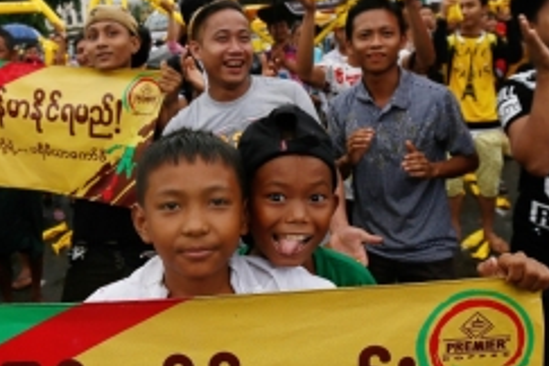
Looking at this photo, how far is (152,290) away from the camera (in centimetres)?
169

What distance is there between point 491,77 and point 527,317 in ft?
16.0

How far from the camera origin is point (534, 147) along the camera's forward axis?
2.67 metres

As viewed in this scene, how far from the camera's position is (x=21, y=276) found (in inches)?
222

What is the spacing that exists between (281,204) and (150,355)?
548 mm

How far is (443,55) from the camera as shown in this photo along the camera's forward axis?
5683 mm

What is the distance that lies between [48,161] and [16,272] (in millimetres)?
2775

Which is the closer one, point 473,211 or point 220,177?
point 220,177

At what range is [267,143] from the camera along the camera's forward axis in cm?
185

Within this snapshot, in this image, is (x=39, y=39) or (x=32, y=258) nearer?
(x=32, y=258)

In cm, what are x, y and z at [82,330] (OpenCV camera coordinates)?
(-44, 34, 151)

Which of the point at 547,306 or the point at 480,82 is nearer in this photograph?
the point at 547,306

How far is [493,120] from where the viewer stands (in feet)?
20.2

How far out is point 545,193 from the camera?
283 centimetres

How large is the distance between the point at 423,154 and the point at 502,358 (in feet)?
5.23

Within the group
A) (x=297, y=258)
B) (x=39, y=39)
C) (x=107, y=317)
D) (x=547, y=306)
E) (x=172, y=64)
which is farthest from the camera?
(x=39, y=39)

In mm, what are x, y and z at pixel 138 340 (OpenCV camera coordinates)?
(-315, 362, 1527)

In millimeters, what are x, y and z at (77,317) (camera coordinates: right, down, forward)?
(-453, 309, 1510)

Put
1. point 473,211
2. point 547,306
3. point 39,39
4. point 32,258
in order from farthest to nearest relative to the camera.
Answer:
point 39,39, point 473,211, point 32,258, point 547,306

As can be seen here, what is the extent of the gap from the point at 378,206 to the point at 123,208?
4.21ft

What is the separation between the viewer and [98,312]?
59.5 inches

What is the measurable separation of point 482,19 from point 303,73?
2.81 m

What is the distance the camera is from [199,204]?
1.64 metres
